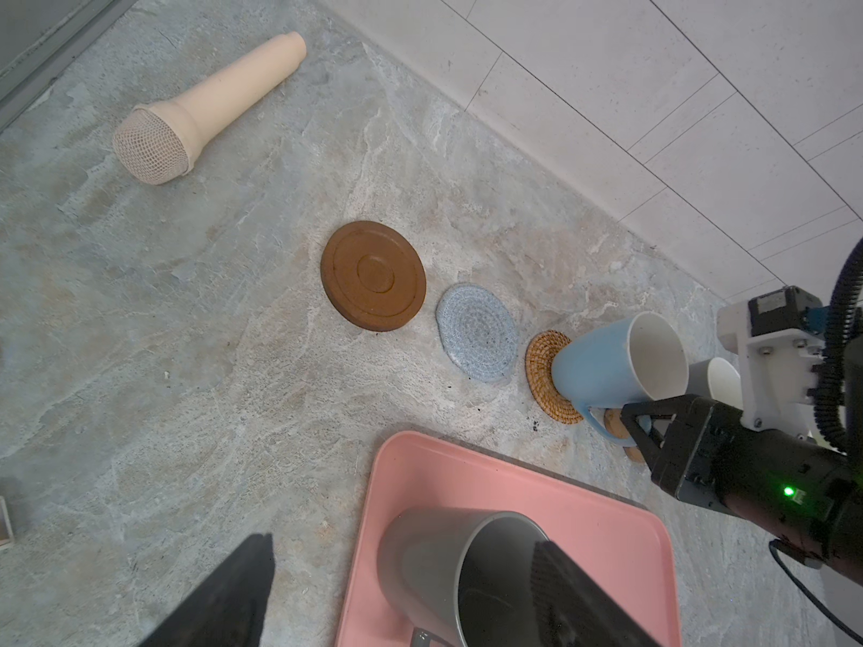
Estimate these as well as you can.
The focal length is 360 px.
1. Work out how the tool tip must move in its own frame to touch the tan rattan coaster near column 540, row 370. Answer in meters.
right by 0.155 m, down by 0.131 m and forward by 0.296 m
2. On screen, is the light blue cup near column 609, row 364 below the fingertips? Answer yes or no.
no
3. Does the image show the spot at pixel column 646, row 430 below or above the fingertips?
above
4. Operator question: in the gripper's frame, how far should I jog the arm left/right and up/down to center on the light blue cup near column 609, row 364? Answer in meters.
right by 0.192 m and down by 0.086 m
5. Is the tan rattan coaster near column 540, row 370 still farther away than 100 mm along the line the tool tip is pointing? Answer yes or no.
yes
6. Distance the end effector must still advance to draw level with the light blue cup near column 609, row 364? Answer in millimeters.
232 mm
